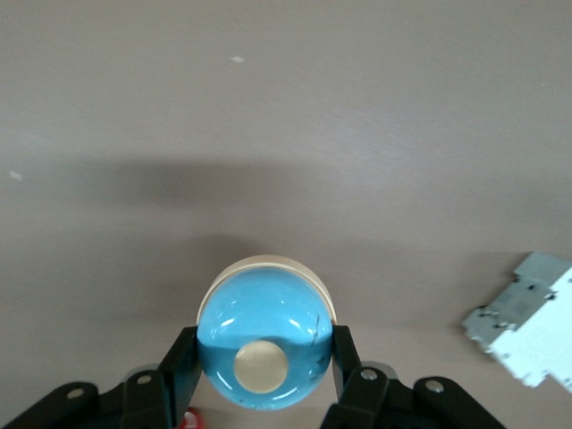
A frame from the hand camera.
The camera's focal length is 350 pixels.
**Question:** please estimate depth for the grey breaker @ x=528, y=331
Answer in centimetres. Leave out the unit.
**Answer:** 21.6

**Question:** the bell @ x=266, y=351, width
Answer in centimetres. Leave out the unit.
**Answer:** 5.3

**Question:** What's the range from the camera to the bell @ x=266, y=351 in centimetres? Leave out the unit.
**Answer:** 12.7

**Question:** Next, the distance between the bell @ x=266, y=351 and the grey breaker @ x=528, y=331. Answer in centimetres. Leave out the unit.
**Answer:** 18.4

